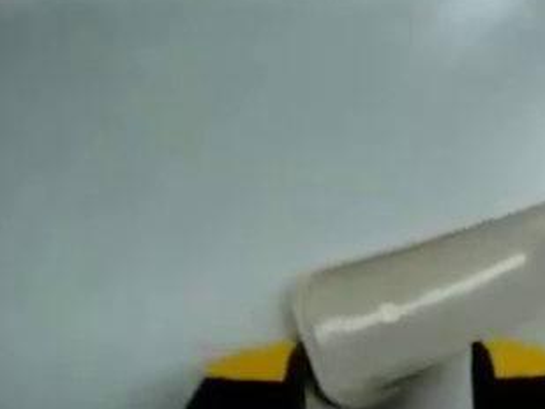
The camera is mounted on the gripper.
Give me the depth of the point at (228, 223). It's 148 mm away.
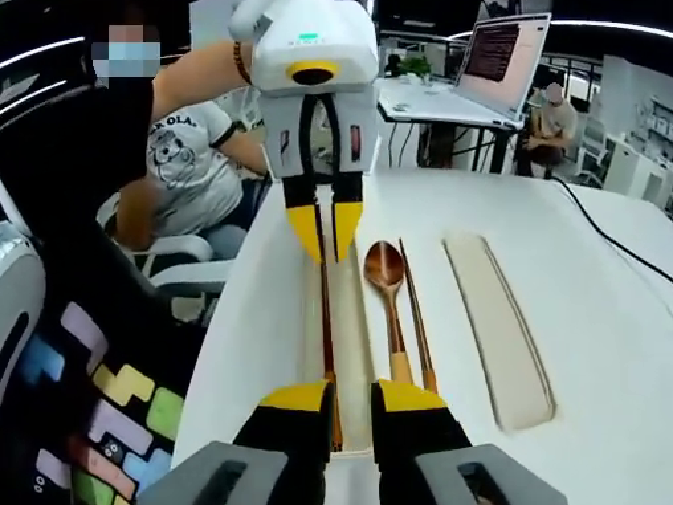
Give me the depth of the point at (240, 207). It's 751 mm away.
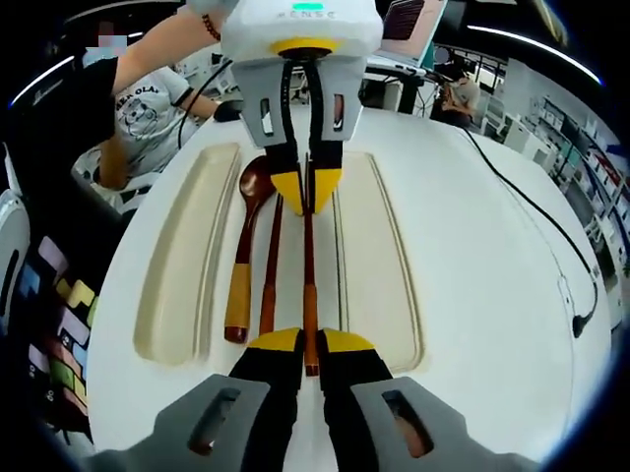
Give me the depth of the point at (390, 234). It's 171 mm away.
